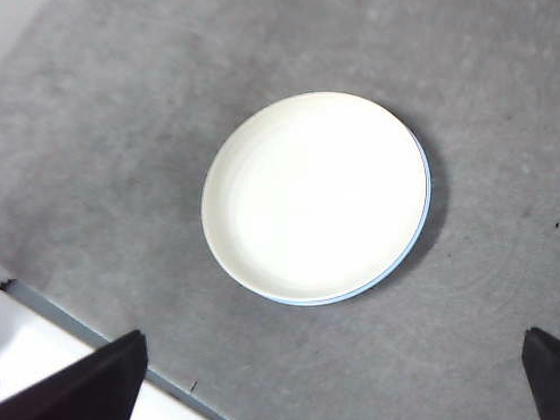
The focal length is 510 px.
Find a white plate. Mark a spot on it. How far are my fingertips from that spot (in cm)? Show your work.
Where the fingertips would meet: pixel (338, 345), depth ≈ 12.3 cm
White plate: pixel (316, 192), depth ≈ 47.1 cm
Ahead = object depth - fingertip depth = 47.1 - 12.3 = 34.8 cm
Right of the fingertips ≈ -1.7 cm
Down from the fingertips ≈ -5.7 cm
Straight-line distance = √(ahead² + right² + down²) = √(34.8² + (-1.7)² + (-5.7)²) = 35.3 cm
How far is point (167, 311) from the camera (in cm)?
48.3
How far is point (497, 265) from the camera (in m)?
0.402
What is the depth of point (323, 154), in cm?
48.1
